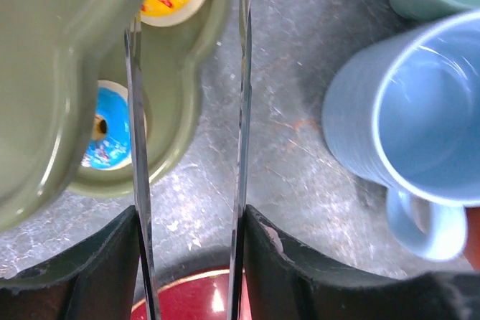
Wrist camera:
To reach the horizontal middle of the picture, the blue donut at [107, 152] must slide right.
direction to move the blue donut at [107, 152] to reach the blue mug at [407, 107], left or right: right
